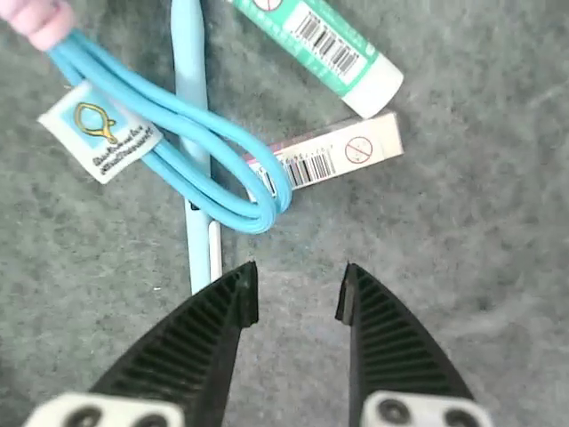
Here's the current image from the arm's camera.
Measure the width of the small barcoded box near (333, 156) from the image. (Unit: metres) 0.017 metres wide.
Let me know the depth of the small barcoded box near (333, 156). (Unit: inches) Roughly 5.7 inches from the viewpoint.
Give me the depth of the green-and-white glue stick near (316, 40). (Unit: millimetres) Close to 129 millimetres.
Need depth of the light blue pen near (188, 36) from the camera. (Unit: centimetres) It's about 13.6 centimetres away.
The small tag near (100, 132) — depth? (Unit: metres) It's about 0.136 metres away.
